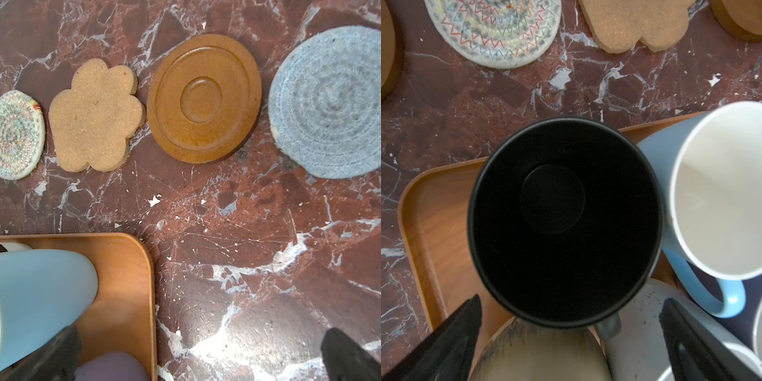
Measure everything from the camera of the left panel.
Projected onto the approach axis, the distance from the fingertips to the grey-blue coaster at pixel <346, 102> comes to 13.6 centimeters.
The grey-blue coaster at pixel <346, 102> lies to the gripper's right.
